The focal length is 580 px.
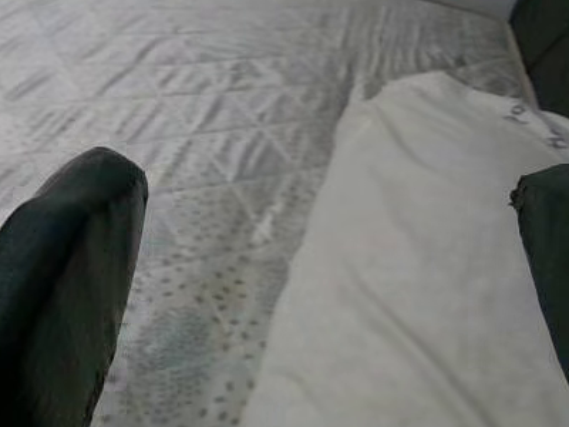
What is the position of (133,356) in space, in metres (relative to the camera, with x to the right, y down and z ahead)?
(-0.118, 0.110, 0.471)

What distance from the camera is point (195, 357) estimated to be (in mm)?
487

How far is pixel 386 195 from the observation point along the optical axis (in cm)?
46.6

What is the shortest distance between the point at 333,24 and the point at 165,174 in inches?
22.63

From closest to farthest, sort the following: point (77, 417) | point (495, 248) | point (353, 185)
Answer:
point (77, 417), point (495, 248), point (353, 185)

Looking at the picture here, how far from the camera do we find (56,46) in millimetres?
810

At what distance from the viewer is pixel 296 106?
0.824 metres

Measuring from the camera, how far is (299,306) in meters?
0.406

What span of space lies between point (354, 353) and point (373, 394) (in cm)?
2.9

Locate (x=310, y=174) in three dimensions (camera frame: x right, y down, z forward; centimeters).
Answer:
(3.1, -4.7, 70.9)

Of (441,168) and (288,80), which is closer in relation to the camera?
(441,168)

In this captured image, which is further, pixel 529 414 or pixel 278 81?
pixel 278 81

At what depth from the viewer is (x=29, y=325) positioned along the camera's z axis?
0.199 ft

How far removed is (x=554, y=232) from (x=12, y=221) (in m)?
0.080

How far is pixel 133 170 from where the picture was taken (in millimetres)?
94

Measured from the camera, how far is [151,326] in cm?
49.5

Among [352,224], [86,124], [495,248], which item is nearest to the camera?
[495,248]

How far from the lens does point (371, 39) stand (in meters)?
1.064

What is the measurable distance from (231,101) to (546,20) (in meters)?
0.622

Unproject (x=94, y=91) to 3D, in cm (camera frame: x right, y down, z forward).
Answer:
(-24.4, -15.5, 74.3)

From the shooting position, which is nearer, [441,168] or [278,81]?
[441,168]

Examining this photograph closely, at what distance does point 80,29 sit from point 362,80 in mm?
441

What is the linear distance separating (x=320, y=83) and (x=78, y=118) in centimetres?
37.0
